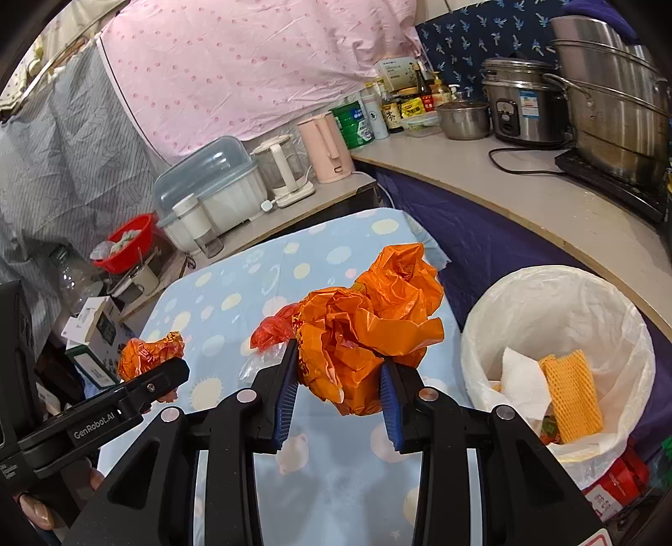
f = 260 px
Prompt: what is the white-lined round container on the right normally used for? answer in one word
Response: trash

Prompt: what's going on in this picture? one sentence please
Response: a black two-jaw gripper is holding a crumpled orange plastic bag over a table with a light blue dotted cover, with a lined trash bin on the right and kitchen stuff on the counters behind.

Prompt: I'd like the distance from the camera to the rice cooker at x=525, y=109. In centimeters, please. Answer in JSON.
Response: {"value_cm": 42.1}

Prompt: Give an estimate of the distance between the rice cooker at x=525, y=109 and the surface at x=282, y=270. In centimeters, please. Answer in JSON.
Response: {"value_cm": 72.2}

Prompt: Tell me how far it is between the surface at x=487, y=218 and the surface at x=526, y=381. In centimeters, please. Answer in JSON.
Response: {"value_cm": 37.5}

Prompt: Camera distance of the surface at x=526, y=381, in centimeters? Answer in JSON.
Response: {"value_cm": 27.9}

